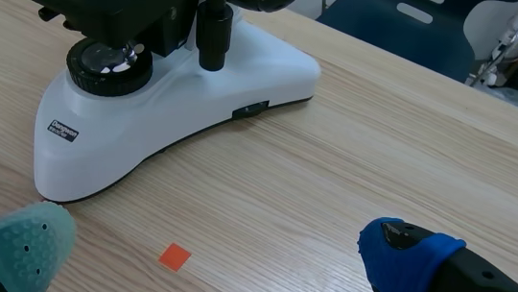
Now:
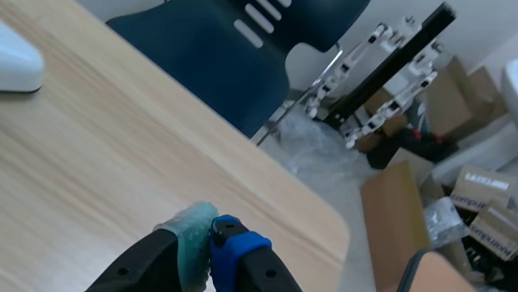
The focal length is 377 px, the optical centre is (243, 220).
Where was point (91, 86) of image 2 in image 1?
[347, 84]
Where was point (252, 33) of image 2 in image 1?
[418, 11]
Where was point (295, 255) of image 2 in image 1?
out of view
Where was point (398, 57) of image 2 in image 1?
out of view
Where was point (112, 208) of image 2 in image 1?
[408, 189]
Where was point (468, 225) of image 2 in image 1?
out of view
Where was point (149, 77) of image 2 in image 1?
[389, 64]
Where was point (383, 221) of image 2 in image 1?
out of view
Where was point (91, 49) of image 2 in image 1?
[333, 52]
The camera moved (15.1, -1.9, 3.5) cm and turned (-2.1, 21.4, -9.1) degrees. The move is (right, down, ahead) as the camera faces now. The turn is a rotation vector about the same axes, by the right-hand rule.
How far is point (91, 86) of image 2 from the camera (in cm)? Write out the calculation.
Match in image 1: (347, 84)
Lens distortion: small
Corrected for the turn = (347, 84) rotated by (2.1, -21.4, 9.1) degrees = (225, 81)
Shift in x = 225 - 91 = 134 px
Pixels from centre = 225 - 243 = -18 px
Depth = (focal length * move right - pixels from centre * move ahead) / shift = (377 * 15.1 - (-18) * 3.5) / 134 = (5692.7 - (-63)) / 134 = 5755.7 / 134 = 43.0 cm
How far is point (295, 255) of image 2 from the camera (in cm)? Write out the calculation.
Match in image 1: out of view, so can't triangulate
Depth by eye ≈ 46.7 cm
